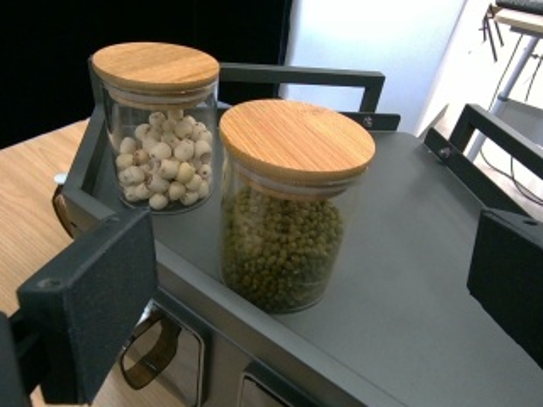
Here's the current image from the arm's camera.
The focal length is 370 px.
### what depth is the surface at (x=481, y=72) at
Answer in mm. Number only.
2952

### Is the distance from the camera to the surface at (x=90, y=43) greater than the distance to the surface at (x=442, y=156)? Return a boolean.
true

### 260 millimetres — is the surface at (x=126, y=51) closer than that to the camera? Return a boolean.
true

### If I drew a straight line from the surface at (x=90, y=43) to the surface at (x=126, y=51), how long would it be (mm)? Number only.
1181

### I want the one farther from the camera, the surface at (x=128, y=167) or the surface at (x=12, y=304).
surface at (x=12, y=304)

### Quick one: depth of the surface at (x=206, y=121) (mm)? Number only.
214

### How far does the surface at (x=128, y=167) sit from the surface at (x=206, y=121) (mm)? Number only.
55

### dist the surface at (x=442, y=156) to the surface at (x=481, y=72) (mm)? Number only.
3216

